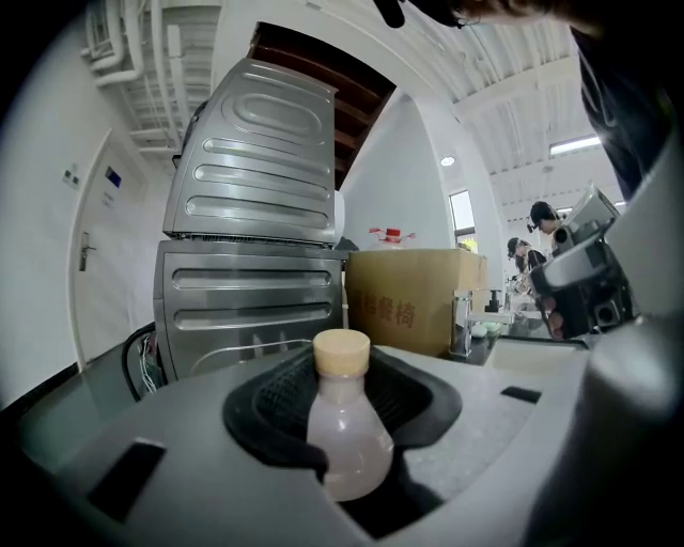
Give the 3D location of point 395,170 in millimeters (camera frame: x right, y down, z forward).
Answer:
(473, -891, 1245)

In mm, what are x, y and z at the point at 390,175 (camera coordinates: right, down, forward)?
(437, -866, 1299)

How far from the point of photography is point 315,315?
46.6 cm

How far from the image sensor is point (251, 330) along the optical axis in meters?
0.36

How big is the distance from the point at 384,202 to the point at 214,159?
1340 millimetres

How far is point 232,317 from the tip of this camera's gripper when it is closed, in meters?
0.36

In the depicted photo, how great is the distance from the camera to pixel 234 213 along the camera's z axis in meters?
0.35

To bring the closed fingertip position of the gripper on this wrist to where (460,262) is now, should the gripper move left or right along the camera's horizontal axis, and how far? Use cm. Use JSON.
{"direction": "right", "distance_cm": 34.1}

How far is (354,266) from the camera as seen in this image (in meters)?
0.80

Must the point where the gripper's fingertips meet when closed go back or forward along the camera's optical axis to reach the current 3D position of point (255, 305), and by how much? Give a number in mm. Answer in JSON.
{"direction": "forward", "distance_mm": 265}

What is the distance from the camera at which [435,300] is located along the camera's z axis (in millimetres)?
464

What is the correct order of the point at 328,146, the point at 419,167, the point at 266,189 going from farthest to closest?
the point at 419,167, the point at 328,146, the point at 266,189

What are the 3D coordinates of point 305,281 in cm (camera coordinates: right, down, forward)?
(-10.6, 2.9, 45.3)

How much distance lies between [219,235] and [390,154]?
1.57m

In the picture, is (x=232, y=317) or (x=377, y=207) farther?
(x=377, y=207)

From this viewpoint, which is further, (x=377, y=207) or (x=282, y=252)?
(x=377, y=207)

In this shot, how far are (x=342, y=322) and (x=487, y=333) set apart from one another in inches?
20.23

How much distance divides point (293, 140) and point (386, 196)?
111.3 centimetres

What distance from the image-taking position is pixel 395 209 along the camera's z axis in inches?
50.38

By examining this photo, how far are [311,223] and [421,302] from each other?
43.5 cm

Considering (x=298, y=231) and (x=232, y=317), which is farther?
(x=298, y=231)

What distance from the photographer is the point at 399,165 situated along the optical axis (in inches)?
47.64

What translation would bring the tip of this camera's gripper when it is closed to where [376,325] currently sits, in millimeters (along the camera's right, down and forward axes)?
(139, 176, 549)

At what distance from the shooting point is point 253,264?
37.6cm

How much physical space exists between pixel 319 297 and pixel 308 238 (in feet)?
0.58

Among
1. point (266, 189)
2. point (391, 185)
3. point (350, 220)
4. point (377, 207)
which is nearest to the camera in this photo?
point (266, 189)

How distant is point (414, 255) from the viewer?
52.6 centimetres
